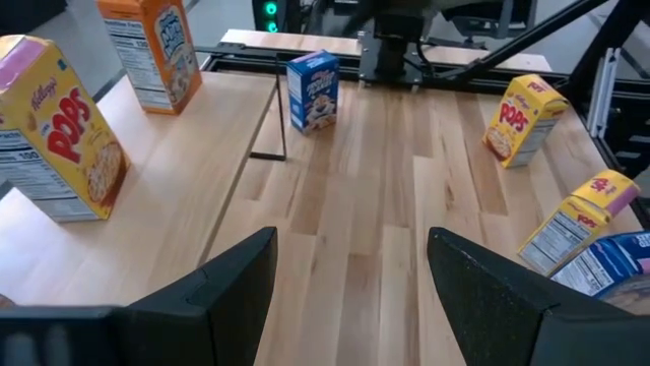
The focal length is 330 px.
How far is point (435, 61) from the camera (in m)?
0.704
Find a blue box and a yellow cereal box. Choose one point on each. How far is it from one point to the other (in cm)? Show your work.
Blue box: at (312, 70), depth ~ 48.8 cm
Yellow cereal box: at (533, 106), depth ~ 45.5 cm
Offset in the image plane ~ 31.6 cm
Depth offset = 48.8 - 45.5 = 3.3 cm
Straight-line distance = sqrt(offset in the image plane**2 + depth offset**2) = sqrt(31.6**2 + 3.3**2) = 31.8 cm
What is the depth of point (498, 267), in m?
0.075
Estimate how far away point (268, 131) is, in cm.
57.7
